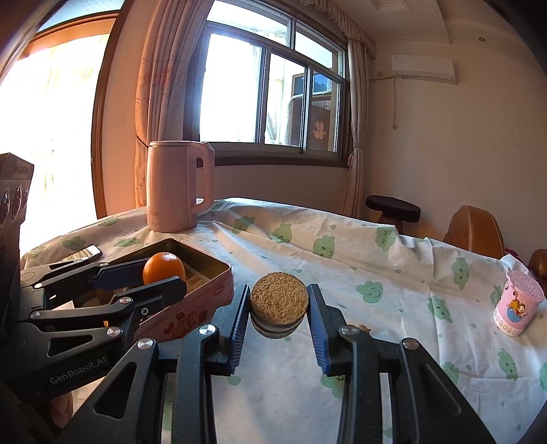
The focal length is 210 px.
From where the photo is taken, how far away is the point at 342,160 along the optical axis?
218.1 cm

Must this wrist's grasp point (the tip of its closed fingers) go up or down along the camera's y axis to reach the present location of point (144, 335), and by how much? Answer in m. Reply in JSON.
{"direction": "down", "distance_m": 0.056}

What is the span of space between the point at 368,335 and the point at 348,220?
37.1cm

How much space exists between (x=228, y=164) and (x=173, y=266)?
1286mm

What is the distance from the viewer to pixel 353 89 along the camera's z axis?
1765mm

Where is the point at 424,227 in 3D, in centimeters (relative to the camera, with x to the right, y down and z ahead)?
(169.5, -8.9, 196.1)

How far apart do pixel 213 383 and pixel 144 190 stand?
1041 mm

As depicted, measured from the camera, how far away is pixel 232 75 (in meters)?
1.15

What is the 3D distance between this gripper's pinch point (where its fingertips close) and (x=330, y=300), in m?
0.17

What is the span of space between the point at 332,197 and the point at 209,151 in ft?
6.42

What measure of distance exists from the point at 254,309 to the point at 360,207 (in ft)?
8.07

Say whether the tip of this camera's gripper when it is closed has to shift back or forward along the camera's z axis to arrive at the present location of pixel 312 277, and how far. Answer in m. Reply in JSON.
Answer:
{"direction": "forward", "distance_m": 0.198}

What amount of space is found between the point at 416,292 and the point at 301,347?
0.23 meters

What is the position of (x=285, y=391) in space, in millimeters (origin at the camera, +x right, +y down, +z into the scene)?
(9, 140, 149)

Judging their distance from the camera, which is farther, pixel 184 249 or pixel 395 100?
pixel 395 100

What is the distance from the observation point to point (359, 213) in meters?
2.34

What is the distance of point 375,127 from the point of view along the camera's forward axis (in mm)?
2108

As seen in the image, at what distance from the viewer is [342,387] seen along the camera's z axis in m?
0.15

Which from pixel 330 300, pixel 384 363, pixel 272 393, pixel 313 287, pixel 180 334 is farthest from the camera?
pixel 330 300

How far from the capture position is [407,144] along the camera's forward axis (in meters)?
1.89

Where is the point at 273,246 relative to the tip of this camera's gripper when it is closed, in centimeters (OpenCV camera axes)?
(-0.6, -1.5, 27.7)

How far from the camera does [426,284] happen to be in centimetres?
29.9

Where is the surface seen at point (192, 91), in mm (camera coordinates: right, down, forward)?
(-490, -847, 953)

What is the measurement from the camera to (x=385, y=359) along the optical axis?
0.205ft

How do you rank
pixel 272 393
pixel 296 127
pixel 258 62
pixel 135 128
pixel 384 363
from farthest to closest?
pixel 296 127 > pixel 258 62 > pixel 135 128 > pixel 272 393 > pixel 384 363

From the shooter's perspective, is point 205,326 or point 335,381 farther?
point 335,381
